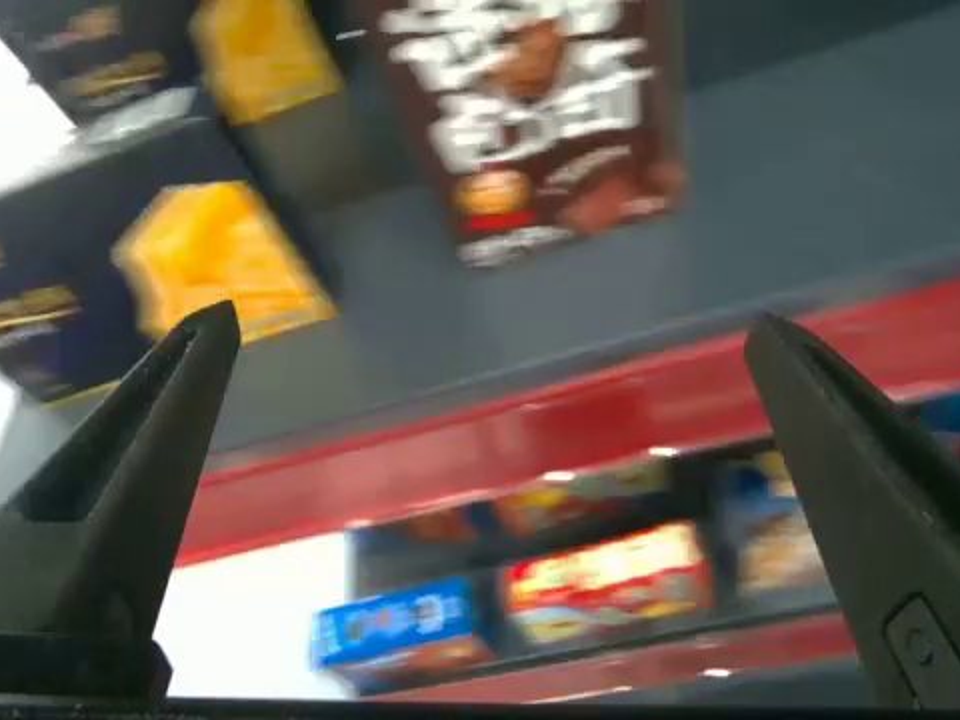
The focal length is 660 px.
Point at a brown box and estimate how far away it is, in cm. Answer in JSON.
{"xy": [529, 121], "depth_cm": 22.7}
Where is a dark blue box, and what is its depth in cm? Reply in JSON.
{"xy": [101, 271], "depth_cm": 26.7}
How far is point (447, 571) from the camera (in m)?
0.664
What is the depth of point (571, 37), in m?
0.206
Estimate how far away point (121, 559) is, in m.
0.082
